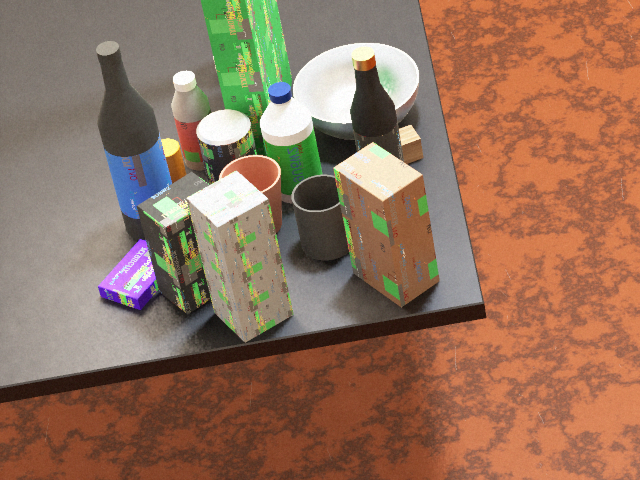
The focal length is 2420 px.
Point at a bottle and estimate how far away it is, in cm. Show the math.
Position in the image: (289, 138)
Edge pixels: (265, 147), (314, 136)
Apparent span = √((314 − 265)² + (147 − 136)²) = 50 px
True span ≈ 6.7 cm
Depth = focal length × true span / apparent span = 2420 × 6.7 / 50 = 324.3 cm
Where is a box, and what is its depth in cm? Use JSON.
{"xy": [131, 279], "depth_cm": 318.3}
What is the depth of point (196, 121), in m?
3.304
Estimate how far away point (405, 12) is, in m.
3.561
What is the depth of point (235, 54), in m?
3.216
